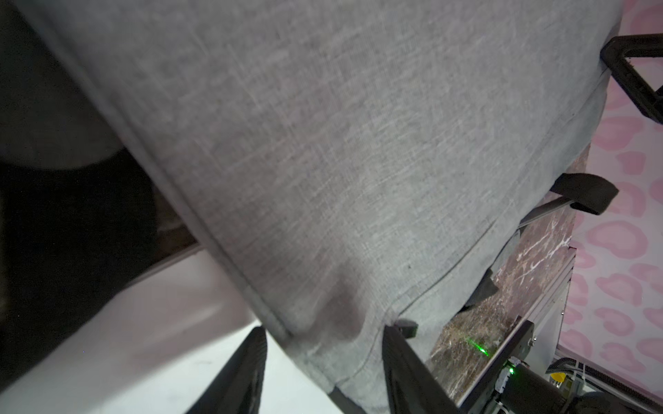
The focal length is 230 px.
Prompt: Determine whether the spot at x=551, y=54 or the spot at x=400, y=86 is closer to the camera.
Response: the spot at x=400, y=86

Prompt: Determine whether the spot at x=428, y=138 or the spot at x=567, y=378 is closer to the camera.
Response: the spot at x=428, y=138

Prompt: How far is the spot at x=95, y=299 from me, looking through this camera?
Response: approx. 71 mm

